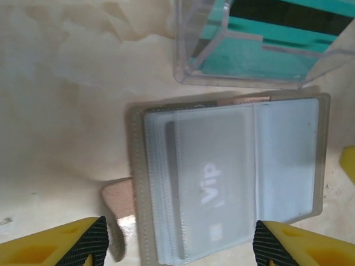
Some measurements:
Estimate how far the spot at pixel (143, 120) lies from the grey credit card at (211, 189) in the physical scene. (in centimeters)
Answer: approx. 6.1 cm
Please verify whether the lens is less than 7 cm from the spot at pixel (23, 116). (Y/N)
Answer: N
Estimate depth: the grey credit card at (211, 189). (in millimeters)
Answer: approx. 159 mm
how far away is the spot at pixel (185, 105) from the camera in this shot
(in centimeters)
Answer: approx. 15.6 cm
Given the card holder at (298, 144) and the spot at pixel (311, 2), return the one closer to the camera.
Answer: the spot at pixel (311, 2)
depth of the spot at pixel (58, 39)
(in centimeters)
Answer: approx. 12.5 cm
